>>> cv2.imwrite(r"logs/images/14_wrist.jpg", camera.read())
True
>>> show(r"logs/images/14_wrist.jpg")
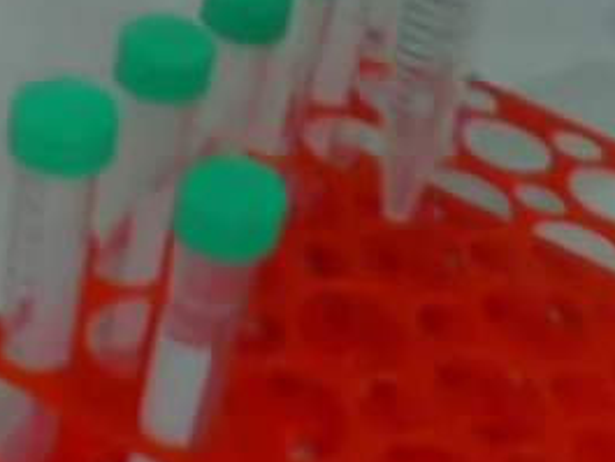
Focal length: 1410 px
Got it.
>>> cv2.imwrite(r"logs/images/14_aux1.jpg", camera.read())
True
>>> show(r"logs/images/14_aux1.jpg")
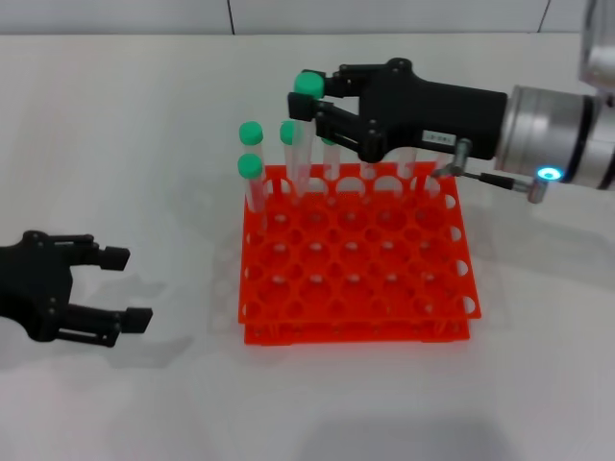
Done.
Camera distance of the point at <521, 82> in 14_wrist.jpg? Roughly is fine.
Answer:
56 centimeters
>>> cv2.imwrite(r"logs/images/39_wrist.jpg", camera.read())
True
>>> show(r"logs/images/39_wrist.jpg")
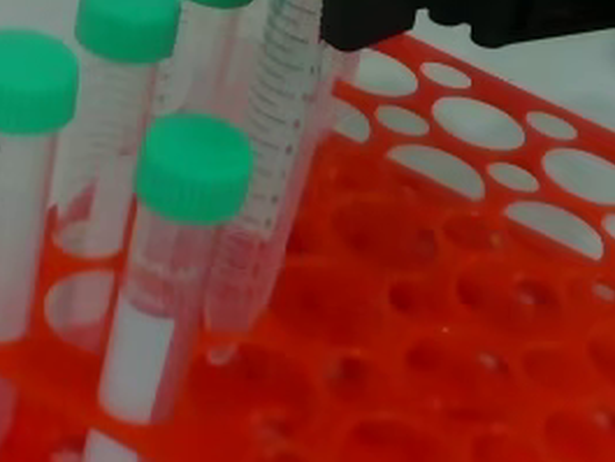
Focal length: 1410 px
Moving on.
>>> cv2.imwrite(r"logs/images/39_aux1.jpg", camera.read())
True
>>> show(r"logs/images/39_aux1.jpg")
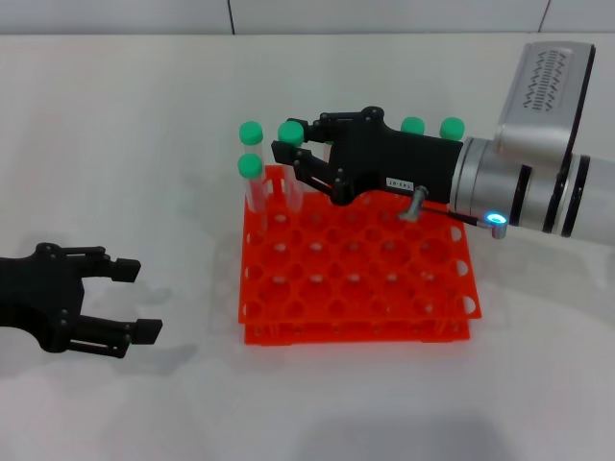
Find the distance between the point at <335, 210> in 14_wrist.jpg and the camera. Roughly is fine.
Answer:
38 centimeters
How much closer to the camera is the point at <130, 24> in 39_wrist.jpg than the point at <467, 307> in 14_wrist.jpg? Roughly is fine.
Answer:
7 centimeters
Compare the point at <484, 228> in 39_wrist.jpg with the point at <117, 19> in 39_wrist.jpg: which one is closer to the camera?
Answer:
the point at <117, 19> in 39_wrist.jpg
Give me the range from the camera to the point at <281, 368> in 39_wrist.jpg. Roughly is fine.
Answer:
31 centimeters
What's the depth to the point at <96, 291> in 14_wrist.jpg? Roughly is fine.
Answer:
33 centimeters
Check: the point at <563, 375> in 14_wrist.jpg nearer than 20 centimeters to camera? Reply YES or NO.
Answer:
NO
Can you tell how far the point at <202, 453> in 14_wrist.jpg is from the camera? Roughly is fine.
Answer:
29 centimeters
